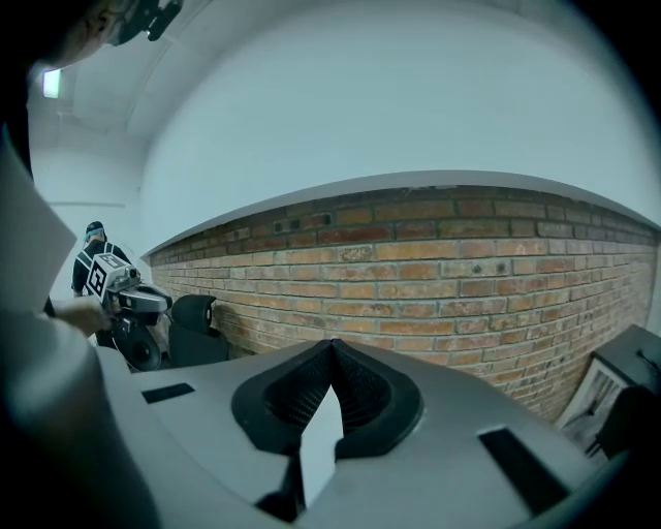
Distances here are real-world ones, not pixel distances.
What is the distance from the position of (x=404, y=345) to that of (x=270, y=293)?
531mm

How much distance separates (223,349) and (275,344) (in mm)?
219

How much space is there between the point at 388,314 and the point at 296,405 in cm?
44.7

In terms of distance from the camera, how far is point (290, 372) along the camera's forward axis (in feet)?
0.199

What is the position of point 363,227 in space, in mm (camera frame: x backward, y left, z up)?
(-459, -90, 110)

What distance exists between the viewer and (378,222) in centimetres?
44.3

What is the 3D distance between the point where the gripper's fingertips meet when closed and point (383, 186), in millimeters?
383

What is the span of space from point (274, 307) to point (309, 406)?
58.6cm

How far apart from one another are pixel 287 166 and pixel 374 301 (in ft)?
1.504

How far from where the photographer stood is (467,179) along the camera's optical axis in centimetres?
27.4

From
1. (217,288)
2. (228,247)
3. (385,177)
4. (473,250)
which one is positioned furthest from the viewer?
(217,288)

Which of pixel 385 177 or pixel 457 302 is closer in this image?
pixel 385 177

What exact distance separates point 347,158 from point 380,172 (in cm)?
8.3

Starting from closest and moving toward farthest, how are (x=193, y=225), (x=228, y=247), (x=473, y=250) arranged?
1. (x=473, y=250)
2. (x=193, y=225)
3. (x=228, y=247)

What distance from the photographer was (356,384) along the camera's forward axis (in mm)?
69

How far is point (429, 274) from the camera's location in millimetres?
408

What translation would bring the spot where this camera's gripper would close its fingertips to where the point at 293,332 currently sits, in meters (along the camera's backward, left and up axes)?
(-0.474, 0.150, -0.217)

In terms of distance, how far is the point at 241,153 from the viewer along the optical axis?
0.415 m

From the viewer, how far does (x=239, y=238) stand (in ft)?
2.093

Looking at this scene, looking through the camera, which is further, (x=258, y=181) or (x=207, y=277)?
(x=207, y=277)

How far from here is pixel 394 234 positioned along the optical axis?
0.432 m

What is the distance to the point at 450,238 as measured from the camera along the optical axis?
37.8cm

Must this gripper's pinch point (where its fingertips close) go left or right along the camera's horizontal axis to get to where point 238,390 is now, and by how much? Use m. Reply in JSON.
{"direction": "left", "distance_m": 0.029}

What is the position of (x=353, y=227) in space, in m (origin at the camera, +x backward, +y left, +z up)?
(-0.468, -0.062, 0.112)

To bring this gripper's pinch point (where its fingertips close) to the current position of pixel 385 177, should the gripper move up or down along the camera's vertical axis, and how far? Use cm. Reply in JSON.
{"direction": "up", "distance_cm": 24.4}

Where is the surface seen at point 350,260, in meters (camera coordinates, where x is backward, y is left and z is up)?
(-0.482, -0.054, 0.010)

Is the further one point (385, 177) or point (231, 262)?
point (231, 262)
